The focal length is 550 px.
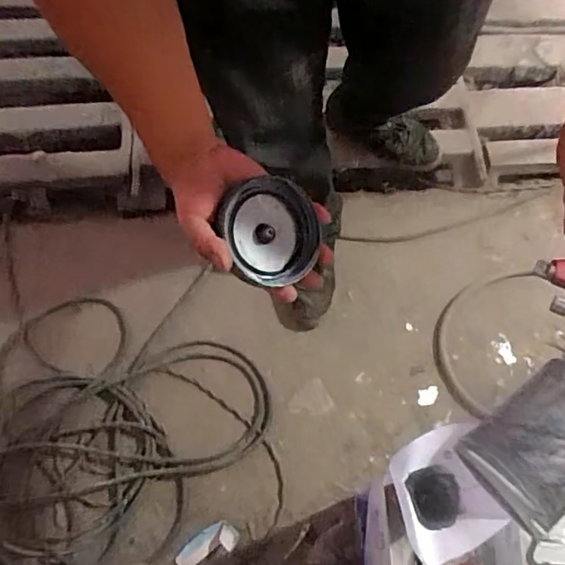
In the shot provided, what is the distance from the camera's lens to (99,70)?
1.494ft

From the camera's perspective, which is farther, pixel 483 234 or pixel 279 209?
pixel 483 234

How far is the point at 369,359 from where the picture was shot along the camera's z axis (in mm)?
1040

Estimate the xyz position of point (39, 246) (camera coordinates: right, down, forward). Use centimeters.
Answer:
(-49.9, -7.5, 117.9)

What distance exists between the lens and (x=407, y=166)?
1148mm

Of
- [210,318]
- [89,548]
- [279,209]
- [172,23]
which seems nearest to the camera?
[172,23]

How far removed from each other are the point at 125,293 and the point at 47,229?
24.3 centimetres

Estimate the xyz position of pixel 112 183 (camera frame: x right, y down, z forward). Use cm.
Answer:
(-36.0, -21.2, 120.6)

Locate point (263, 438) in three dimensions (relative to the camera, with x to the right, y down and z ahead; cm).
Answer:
(-3.3, 27.6, 97.2)

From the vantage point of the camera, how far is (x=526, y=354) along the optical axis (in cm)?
104.4

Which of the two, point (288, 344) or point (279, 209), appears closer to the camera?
point (279, 209)

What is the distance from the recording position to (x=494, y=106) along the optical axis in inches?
48.98

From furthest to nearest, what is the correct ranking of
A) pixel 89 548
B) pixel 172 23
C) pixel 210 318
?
pixel 210 318, pixel 89 548, pixel 172 23

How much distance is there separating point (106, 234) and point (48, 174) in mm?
207

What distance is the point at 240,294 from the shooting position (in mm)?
1071

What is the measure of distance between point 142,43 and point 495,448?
1.352ft

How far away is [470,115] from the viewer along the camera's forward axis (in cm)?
124.2

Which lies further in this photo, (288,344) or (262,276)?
(288,344)

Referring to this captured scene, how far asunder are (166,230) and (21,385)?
15.46 inches

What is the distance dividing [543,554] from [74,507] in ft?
2.43

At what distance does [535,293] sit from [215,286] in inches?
25.43

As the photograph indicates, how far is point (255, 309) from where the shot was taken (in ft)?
3.49

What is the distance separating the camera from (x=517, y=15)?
1.41m
